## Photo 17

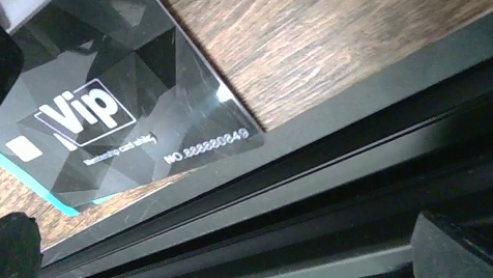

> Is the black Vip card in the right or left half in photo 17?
Left
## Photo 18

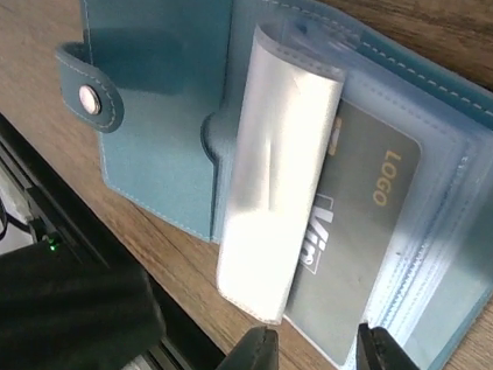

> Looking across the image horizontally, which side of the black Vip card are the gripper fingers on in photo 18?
Left
